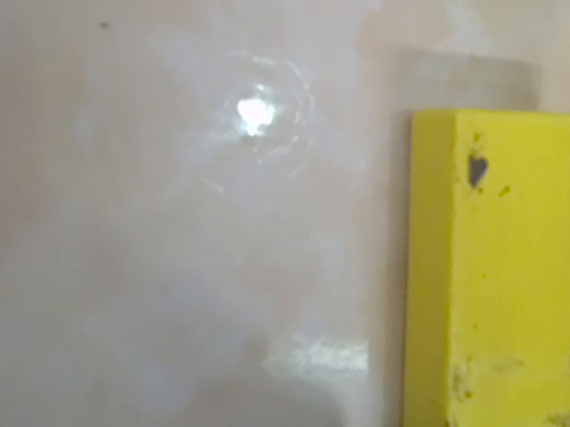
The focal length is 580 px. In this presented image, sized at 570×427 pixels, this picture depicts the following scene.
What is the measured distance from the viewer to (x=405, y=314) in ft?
0.33

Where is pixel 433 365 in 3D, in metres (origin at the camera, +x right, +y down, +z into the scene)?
(0.024, 0.022, 0.090)

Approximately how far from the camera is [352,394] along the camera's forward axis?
100mm

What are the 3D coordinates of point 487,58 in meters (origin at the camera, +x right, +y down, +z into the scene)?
(0.037, -0.026, 0.100)

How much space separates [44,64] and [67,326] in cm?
3.3

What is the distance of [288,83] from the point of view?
9.0 cm

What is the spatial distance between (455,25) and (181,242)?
0.06m

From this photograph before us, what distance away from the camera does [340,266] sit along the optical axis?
96 millimetres

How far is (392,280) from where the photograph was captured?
3.92 inches

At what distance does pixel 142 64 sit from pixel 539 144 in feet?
0.20

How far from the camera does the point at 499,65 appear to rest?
0.10 m

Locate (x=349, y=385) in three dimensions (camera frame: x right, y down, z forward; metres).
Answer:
(0.012, 0.027, 0.100)

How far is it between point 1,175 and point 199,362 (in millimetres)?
37

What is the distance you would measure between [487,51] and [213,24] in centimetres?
4.9

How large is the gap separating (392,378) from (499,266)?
0.090 ft

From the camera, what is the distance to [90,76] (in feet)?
0.27

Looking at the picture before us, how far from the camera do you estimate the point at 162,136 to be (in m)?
0.09

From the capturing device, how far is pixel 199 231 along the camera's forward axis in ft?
0.29
